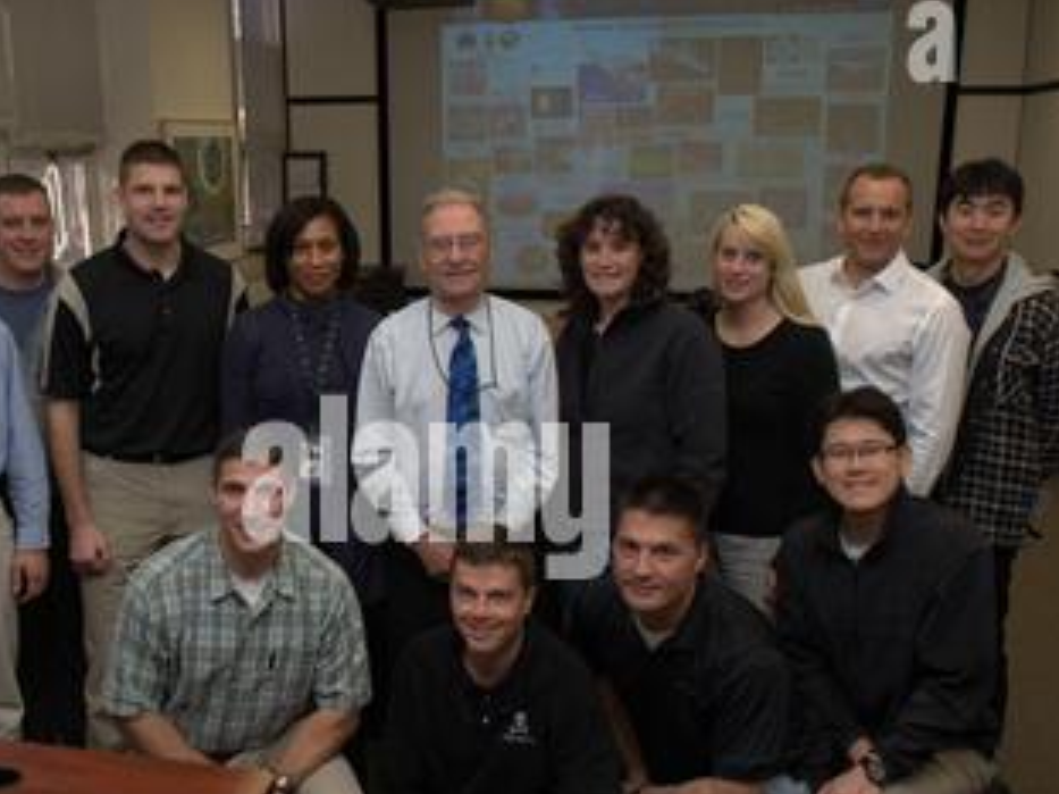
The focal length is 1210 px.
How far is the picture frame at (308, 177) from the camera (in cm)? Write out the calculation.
Opposite edges: (306, 149), (306, 197)
Physical size ≈ 28.9 cm
Apparent size = 197 - 149 = 48 px
Depth = focal length * physical size / apparent size = 1210 * 28.9 / 48 = 728.5 cm
